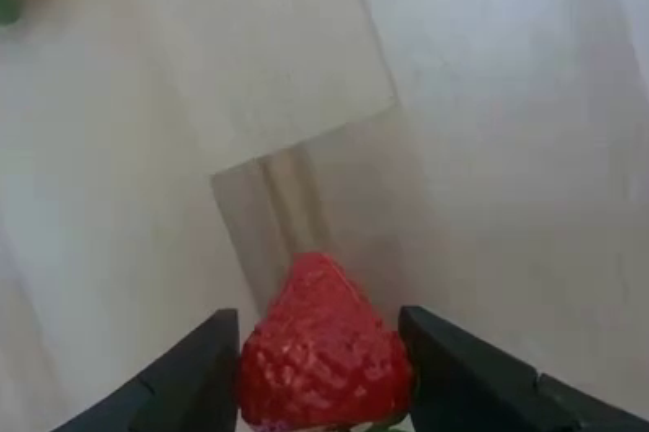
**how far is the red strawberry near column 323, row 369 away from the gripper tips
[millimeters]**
Approximately 18 millimeters

